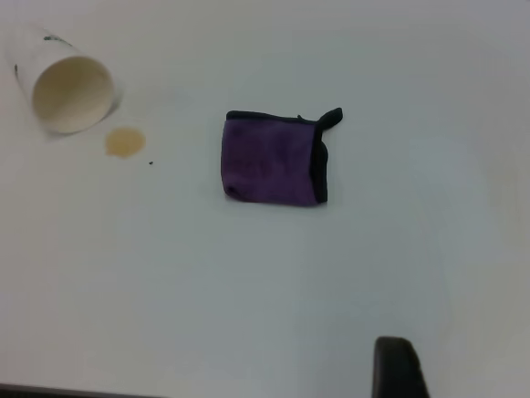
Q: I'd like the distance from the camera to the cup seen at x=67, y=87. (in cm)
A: About 60.6 cm.
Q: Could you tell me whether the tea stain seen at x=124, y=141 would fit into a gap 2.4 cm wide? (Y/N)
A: N.
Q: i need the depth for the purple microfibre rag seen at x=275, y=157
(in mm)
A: About 573 mm.
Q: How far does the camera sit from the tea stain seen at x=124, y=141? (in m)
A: About 0.604 m.
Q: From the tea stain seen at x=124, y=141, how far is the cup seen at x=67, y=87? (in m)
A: About 0.085 m.
